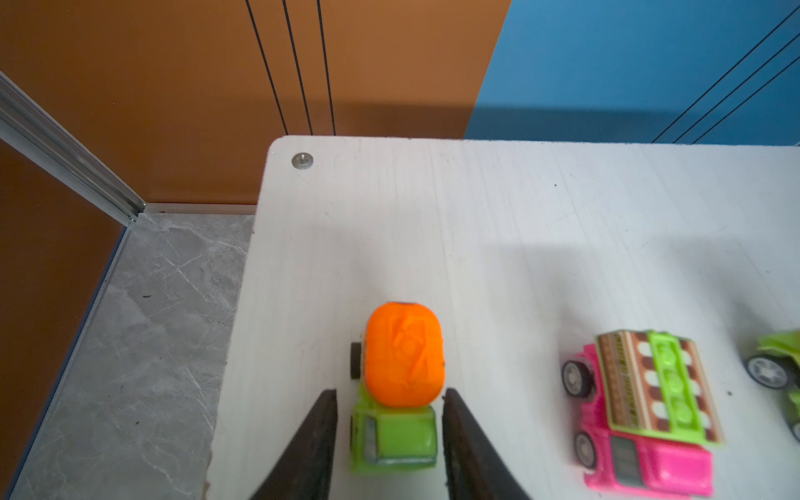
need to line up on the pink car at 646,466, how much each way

78 millimetres to the right; 6 millimetres down.

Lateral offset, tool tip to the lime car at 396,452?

2 millimetres to the right.

